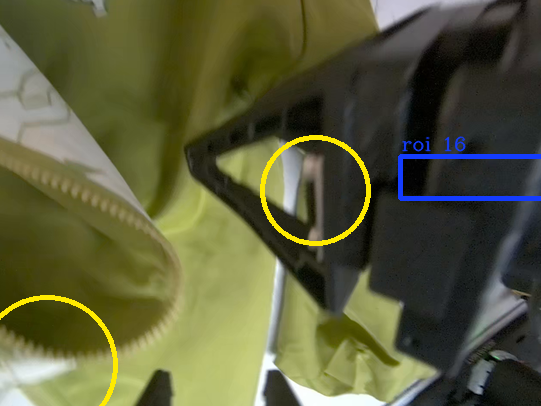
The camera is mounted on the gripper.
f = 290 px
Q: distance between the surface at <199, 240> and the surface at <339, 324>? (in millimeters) Close to 131 mm.
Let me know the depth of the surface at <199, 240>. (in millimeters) Its depth is about 193 mm.
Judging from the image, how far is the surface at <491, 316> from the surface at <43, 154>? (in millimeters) Estimated: 455 mm.
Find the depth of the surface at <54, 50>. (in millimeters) Depth: 138 mm.
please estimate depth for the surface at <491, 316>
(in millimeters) Depth: 375 mm.
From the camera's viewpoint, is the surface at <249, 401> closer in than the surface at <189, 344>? No.
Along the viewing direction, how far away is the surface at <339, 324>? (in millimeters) Somewhere near 241 mm.
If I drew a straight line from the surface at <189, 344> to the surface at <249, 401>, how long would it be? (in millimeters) It's about 76 mm.
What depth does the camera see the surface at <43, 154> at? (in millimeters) Roughly 89 mm from the viewpoint.
